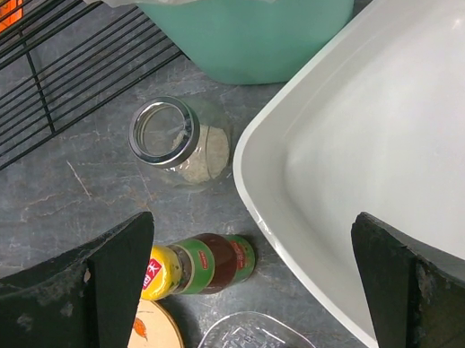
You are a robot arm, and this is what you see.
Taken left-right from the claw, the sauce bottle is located 3.5 centimetres to the left.
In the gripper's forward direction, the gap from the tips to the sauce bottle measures 3.6 centimetres.
